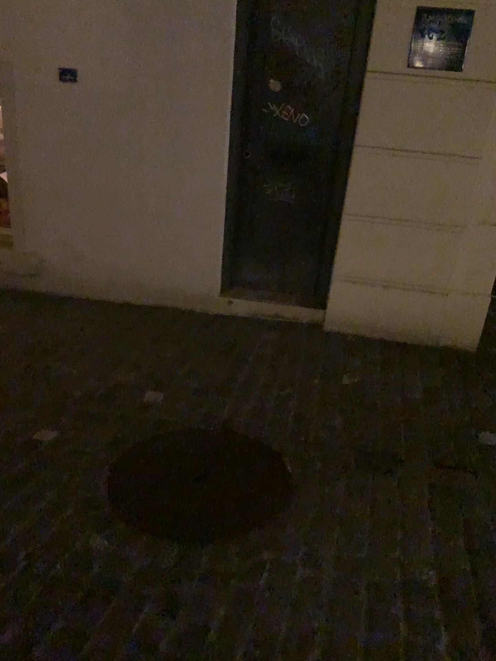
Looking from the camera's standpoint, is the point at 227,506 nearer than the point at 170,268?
Yes

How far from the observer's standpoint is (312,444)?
7.84 ft

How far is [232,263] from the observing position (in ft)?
12.1

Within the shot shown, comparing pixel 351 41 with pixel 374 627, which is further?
pixel 351 41

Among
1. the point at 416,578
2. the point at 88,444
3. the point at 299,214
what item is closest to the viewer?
the point at 416,578

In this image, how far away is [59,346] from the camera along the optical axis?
310cm

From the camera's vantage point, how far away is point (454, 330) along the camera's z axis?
3361mm

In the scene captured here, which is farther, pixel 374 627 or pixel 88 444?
pixel 88 444

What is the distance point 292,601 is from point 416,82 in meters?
2.54

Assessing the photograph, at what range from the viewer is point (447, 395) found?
9.28 ft

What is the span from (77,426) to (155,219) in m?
1.55

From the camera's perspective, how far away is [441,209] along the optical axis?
3.09 metres

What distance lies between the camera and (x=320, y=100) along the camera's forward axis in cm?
326

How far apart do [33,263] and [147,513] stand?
2431 mm

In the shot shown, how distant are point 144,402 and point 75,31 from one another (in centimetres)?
217

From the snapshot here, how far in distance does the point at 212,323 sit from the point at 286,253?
0.70 metres

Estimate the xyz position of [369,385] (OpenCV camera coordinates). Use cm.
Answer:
(64, 32, 288)

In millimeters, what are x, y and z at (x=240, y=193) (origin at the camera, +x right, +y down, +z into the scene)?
(-43, -831, 3529)

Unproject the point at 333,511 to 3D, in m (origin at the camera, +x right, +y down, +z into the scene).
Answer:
(0.31, 0.68, 1.99)

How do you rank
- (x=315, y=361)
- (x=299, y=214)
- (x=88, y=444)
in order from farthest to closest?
(x=299, y=214) → (x=315, y=361) → (x=88, y=444)

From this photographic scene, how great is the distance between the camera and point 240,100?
3.32m

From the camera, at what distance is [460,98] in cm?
287

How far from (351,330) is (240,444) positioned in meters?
1.36
